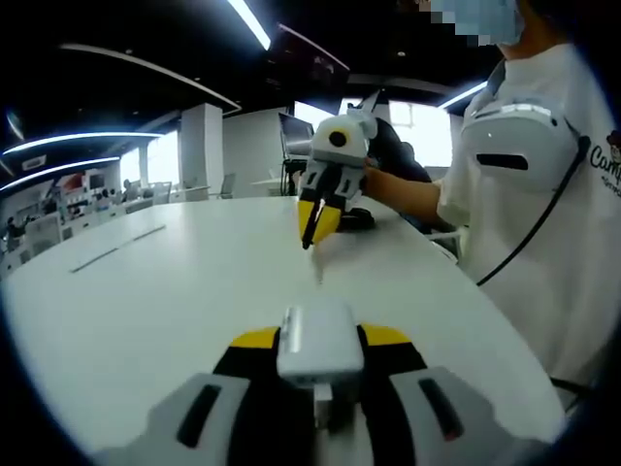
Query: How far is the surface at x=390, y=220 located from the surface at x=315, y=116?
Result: Roughly 99 centimeters.
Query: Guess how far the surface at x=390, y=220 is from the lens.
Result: Roughly 40 centimeters.
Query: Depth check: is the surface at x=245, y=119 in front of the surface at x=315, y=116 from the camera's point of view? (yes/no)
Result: No.
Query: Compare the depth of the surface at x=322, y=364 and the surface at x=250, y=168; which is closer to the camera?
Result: The surface at x=322, y=364.
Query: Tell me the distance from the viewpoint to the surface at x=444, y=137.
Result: Roughly 410 centimeters.
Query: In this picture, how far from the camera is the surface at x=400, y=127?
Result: Roughly 423 centimeters.
